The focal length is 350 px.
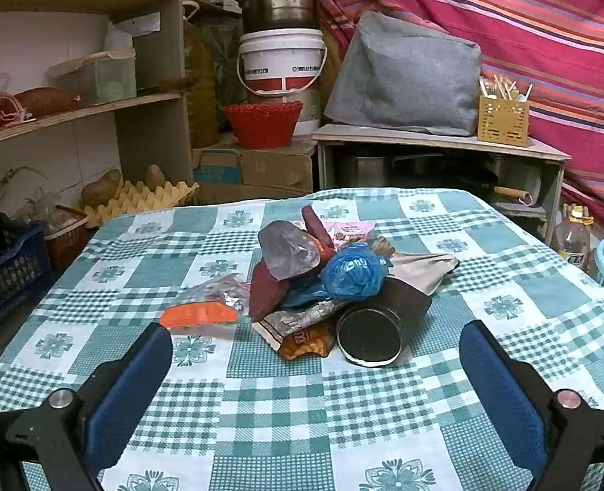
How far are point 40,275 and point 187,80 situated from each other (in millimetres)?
606

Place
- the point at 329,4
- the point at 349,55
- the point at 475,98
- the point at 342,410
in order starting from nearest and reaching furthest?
the point at 342,410 < the point at 475,98 < the point at 349,55 < the point at 329,4

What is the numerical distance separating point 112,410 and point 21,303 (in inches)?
22.32

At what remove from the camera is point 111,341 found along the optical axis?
0.31 m

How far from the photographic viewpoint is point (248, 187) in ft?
3.06

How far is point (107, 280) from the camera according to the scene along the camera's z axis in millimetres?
412

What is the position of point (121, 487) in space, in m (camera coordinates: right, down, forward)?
(-0.121, 0.163, 0.170)

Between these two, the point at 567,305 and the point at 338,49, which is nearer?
the point at 567,305

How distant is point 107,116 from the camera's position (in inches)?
34.95

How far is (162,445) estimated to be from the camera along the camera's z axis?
0.681 ft

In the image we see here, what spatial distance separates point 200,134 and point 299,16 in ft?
1.66

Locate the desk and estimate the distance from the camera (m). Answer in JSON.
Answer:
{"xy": [291, 435], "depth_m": 0.221}

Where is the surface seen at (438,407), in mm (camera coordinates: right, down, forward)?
(101, 123, 231)

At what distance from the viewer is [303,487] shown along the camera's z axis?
182 mm

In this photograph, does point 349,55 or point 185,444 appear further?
point 349,55

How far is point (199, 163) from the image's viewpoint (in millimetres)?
946

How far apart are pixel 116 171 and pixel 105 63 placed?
352mm

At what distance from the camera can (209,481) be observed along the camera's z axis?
184 mm
